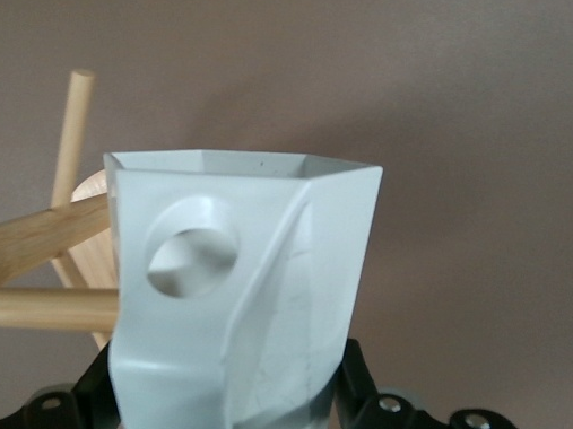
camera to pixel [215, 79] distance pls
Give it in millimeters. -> 355 millimeters
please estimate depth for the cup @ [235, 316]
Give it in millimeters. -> 91 millimeters
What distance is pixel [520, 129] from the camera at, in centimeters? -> 38.5 centimeters
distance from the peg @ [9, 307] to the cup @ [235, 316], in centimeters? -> 5.5 centimeters
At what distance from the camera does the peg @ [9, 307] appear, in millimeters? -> 99 millimeters
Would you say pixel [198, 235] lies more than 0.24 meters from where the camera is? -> No
